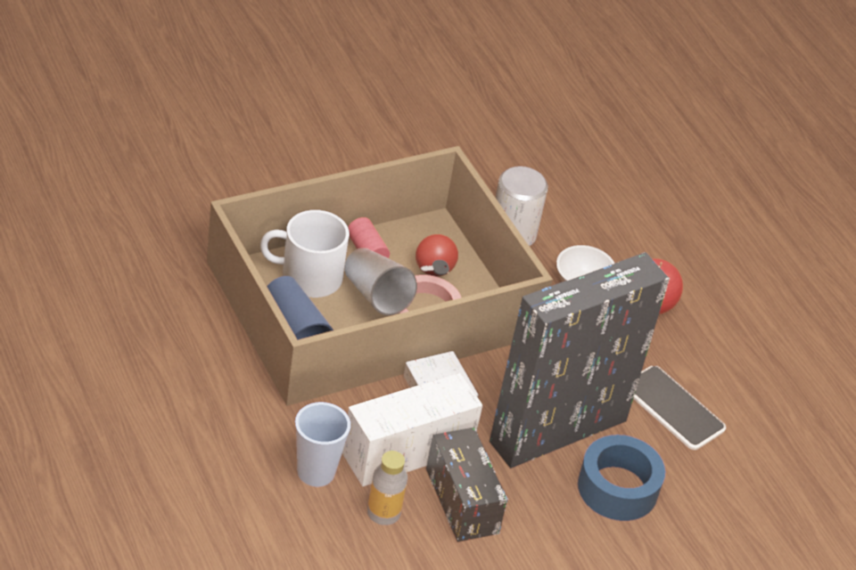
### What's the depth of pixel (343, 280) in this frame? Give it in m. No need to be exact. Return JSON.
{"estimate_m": 2.9}

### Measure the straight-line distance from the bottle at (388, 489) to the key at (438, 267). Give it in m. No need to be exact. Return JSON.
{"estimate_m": 0.4}

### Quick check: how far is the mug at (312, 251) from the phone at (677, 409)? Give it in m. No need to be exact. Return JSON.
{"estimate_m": 0.6}

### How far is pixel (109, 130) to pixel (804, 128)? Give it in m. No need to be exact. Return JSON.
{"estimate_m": 1.2}

